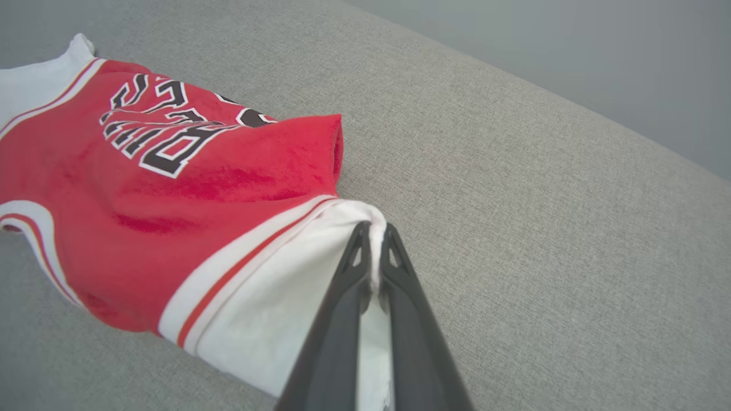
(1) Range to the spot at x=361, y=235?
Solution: About 0.094 metres
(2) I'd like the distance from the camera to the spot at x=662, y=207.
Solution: About 0.234 metres
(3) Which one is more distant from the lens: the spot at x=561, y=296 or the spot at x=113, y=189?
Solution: The spot at x=561, y=296
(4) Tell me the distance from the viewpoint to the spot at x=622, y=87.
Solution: About 0.423 metres
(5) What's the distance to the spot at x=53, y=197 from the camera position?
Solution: About 0.165 metres
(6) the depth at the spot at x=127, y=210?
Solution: About 0.140 metres
